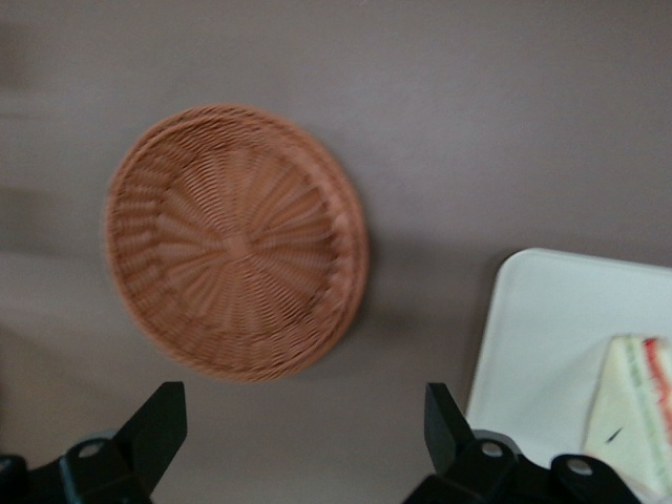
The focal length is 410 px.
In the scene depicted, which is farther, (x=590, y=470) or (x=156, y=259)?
(x=156, y=259)

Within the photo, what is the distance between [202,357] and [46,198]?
0.287 metres

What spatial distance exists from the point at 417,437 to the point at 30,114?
1.986 feet

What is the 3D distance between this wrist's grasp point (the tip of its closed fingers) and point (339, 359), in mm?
324

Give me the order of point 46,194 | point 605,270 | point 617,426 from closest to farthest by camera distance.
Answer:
point 605,270, point 617,426, point 46,194

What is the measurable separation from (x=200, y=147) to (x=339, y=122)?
0.506 feet

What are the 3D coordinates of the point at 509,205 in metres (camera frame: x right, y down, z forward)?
(0.173, -0.053, 0.412)

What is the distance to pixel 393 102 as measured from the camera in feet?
1.356

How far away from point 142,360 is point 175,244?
0.567 ft

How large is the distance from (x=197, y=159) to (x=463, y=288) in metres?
0.325

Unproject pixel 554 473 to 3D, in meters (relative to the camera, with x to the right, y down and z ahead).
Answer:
(0.051, 0.051, 0.096)

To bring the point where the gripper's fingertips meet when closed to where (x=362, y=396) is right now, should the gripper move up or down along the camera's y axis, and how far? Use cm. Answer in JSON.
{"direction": "down", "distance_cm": 11.3}

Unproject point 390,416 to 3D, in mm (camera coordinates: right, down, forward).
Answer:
(61, 189, 482)

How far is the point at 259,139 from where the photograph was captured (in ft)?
1.384

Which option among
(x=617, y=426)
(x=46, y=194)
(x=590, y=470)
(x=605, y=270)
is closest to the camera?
(x=590, y=470)

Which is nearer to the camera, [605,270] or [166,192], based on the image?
[605,270]

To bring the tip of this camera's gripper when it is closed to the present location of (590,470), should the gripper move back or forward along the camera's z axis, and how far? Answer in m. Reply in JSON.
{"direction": "back", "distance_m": 0.070}

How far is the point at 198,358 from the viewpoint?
462mm

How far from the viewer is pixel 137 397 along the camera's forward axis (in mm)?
545

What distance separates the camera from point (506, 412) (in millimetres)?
455

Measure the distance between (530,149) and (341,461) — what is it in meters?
0.419

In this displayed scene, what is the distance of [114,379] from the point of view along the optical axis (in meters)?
0.546

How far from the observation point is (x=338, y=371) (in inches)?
19.00

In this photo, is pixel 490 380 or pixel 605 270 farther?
pixel 490 380

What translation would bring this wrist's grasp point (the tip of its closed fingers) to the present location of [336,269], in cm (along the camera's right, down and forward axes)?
(1.0, -4.0, 27.4)

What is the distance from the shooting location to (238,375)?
45.0 centimetres

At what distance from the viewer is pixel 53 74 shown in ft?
1.559
